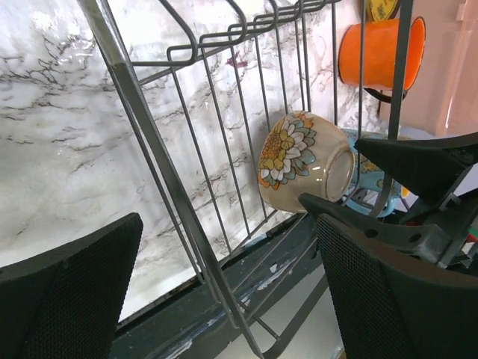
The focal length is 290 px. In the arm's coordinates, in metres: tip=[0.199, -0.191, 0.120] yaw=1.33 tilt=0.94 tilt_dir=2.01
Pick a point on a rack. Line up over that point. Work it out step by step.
Rack: at (210, 44)
Where the gripper would land: (126, 175)
Gap right in the image ≈ 0.079 m
Gap up in the image ≈ 0.095 m
Image right, in the arm's axes = (cos(yaw), sin(yaw)) = (cos(1.33), sin(1.33)) = (0.238, 0.971)
Image up, in the arm's axes = (-sin(yaw), cos(yaw)) = (-0.971, 0.238)
Move = gap right × image right + gap up × image up = 0.079 × (0.238, 0.971) + 0.095 × (-0.971, 0.238) = (-0.073, 0.099) m
New position = tip + move = (0.199, -0.191) + (-0.073, 0.099) = (0.126, -0.092) m
Length of the move = √((-0.073)² + 0.099²) = 0.123 m
Lined up already (within 0.02 m)? 0.123 ≥ 0.02, so no
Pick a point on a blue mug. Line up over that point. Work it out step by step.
Blue mug: at (370, 181)
Where the gripper would land: (126, 175)
Gap right in the image ≈ 0.319 m
Gap up in the image ≈ -0.071 m
Image right, in the arm's axes = (cos(yaw), sin(yaw)) = (cos(1.33), sin(1.33)) = (0.238, 0.971)
Image up, in the arm's axes = (-sin(yaw), cos(yaw)) = (-0.971, 0.238)
Move = gap right × image right + gap up × image up = 0.319 × (0.238, 0.971) + (-0.071) × (-0.971, 0.238) = (0.145, 0.293) m
New position = tip + move = (0.199, -0.191) + (0.145, 0.293) = (0.344, 0.102) m
Length of the move = √(0.145² + 0.293²) = 0.327 m
Lined up already (within 0.02 m)? 0.327 ≥ 0.02, so no
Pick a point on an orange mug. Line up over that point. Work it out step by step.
Orange mug: at (381, 33)
Where the gripper would land: (126, 175)
Gap right in the image ≈ 0.324 m
Gap up in the image ≈ 0.122 m
Image right, in the arm's axes = (cos(yaw), sin(yaw)) = (cos(1.33), sin(1.33)) = (0.238, 0.971)
Image up, in the arm's axes = (-sin(yaw), cos(yaw)) = (-0.971, 0.238)
Move = gap right × image right + gap up × image up = 0.324 × (0.238, 0.971) + 0.122 × (-0.971, 0.238) = (-0.041, 0.344) m
New position = tip + move = (0.199, -0.191) + (-0.041, 0.344) = (0.158, 0.153) m
Length of the move = √((-0.041)² + 0.344²) = 0.346 m
Lined up already (within 0.02 m)? 0.346 ≥ 0.02, so no
